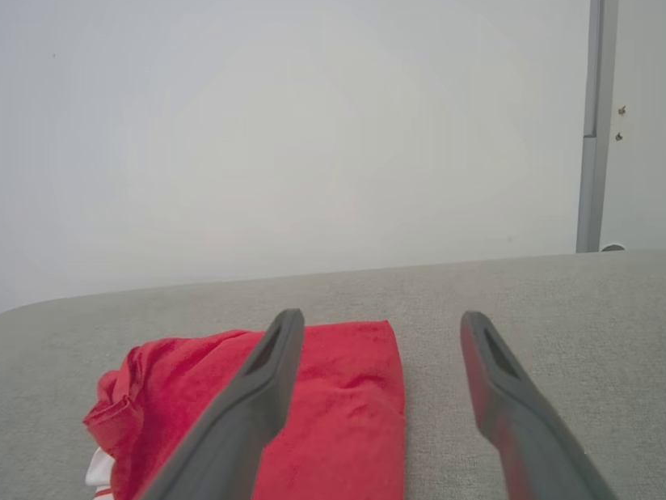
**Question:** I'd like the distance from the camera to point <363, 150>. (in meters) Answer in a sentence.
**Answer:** The depth of point <363, 150> is 0.620 m.

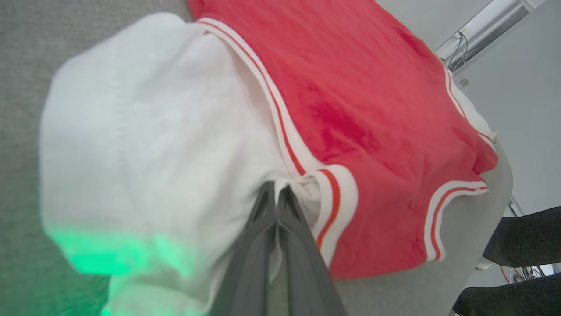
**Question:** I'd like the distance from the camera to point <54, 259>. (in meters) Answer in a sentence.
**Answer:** The depth of point <54, 259> is 0.055 m.

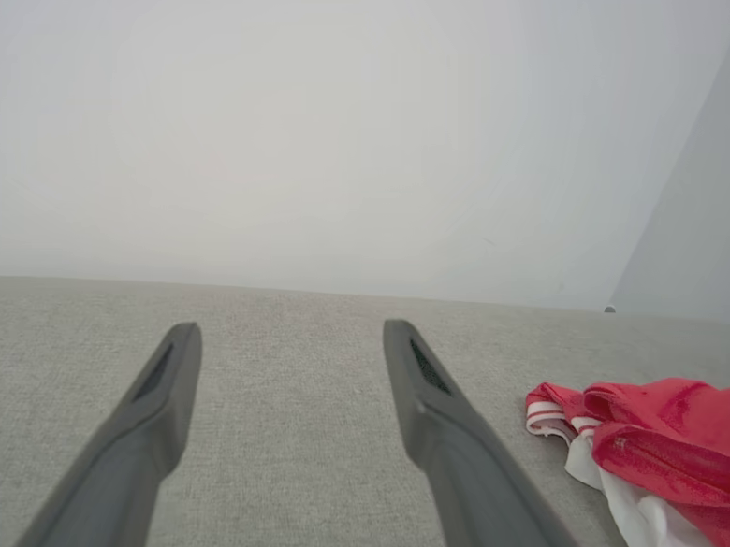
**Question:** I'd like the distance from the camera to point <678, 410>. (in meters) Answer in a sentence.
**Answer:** The depth of point <678, 410> is 0.284 m.

